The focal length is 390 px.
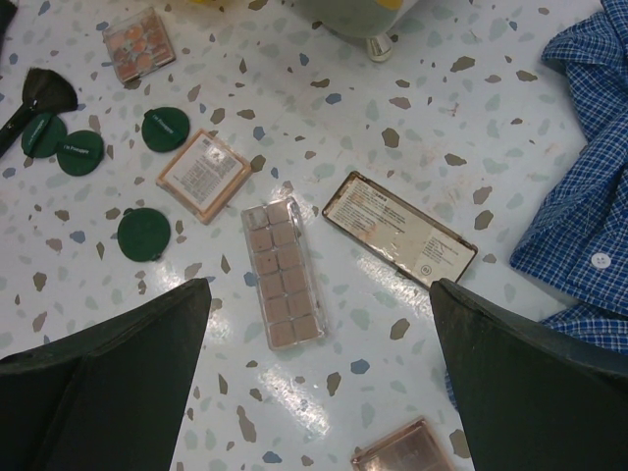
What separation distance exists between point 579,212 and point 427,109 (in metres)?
0.159

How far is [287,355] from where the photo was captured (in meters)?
0.333

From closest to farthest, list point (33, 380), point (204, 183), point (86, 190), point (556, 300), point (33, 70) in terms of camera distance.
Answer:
point (33, 380), point (556, 300), point (204, 183), point (86, 190), point (33, 70)

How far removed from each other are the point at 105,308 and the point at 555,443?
15.27 inches

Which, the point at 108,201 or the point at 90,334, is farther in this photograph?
the point at 108,201

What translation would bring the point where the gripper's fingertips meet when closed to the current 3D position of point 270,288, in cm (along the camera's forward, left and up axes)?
(18.7, 4.3, -2.3)

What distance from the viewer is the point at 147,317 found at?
102 mm

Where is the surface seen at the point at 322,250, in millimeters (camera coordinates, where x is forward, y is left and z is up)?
(350, 0, -8)

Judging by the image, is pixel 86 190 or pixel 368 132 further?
pixel 86 190

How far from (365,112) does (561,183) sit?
0.182 metres

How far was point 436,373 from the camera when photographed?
314mm

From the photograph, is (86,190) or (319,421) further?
(86,190)

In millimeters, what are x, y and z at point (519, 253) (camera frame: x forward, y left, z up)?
(315, -162, -10)

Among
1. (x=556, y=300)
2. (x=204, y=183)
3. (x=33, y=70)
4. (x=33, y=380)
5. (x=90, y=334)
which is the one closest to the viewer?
(x=33, y=380)

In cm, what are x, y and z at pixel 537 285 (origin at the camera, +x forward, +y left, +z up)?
(31.8, -17.9, -3.6)

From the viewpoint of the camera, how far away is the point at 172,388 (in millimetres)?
114

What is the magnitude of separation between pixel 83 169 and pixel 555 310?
1.531 feet

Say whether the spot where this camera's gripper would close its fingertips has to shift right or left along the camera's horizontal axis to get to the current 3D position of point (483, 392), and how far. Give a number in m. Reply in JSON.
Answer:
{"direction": "right", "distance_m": 0.044}

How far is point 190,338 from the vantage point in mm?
130

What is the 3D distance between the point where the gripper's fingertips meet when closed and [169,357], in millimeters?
59

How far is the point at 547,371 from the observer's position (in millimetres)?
73

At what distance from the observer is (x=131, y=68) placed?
1.374 ft

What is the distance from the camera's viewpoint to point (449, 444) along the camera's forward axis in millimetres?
301

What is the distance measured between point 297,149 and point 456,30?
7.79 inches

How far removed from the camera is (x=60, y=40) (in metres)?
0.448

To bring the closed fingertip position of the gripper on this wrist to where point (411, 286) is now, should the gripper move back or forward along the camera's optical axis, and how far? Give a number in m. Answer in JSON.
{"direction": "forward", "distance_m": 0.182}

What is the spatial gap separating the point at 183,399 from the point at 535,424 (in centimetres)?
10.0
